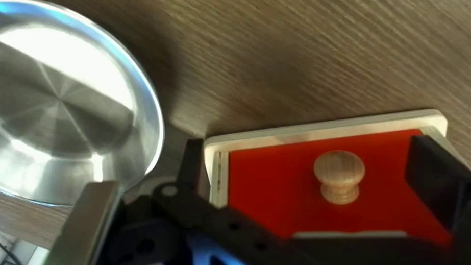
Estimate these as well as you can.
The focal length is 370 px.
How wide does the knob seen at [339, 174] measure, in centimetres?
roughly 2.4 centimetres
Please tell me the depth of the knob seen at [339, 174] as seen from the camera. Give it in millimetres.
The depth is 187 millimetres.
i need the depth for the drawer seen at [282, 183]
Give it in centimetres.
The depth is 20.4 centimetres.
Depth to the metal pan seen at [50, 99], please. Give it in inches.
About 9.1 inches.
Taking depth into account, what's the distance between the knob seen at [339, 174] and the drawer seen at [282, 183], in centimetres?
roughly 3.3 centimetres
